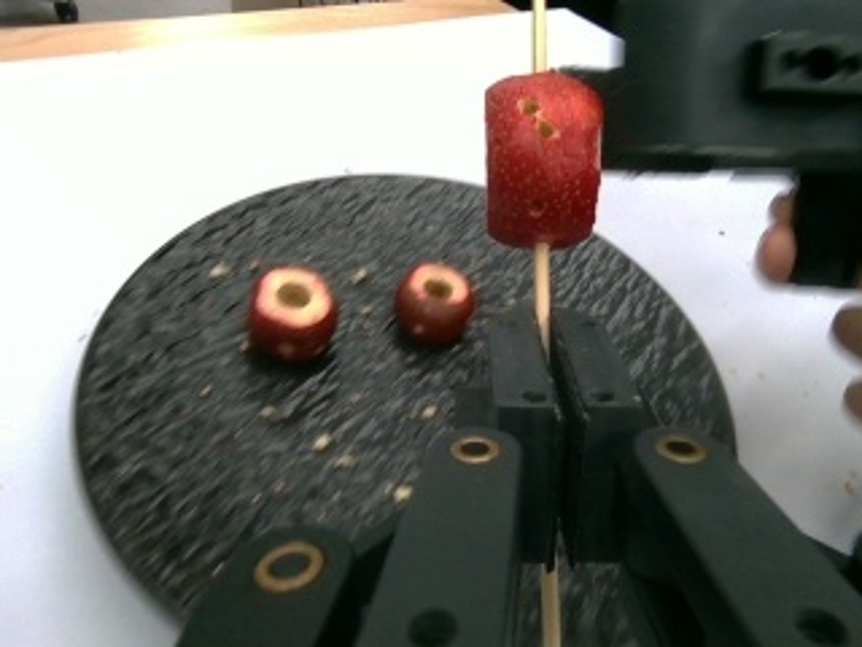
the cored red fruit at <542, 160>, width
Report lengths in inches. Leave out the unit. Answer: 0.7
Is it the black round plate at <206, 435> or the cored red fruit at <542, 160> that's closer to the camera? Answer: cored red fruit
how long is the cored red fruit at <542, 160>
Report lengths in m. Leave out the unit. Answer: 0.025
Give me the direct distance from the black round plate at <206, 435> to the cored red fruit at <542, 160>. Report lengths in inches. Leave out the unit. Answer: 5.2
